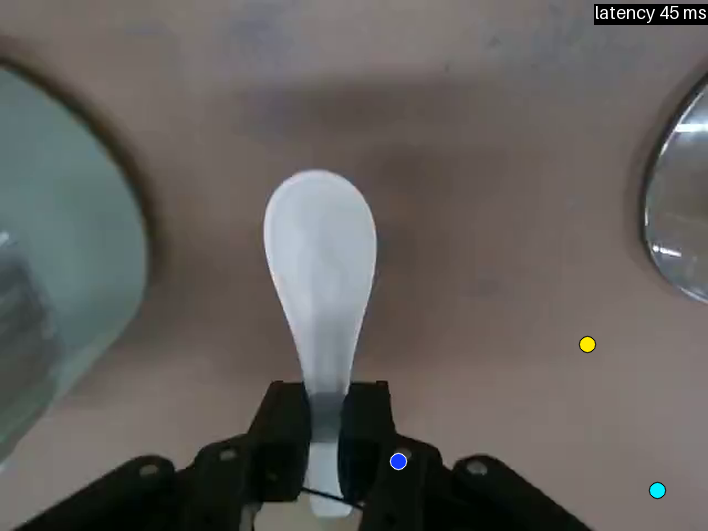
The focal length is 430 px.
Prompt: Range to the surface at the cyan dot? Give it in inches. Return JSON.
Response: {"estimate_in": 20}

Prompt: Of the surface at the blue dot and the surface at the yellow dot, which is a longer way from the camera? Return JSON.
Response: {"estimate": "surface at the yellow dot"}

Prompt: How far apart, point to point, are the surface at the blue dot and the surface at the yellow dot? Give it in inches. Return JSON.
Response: {"estimate_in": 14}

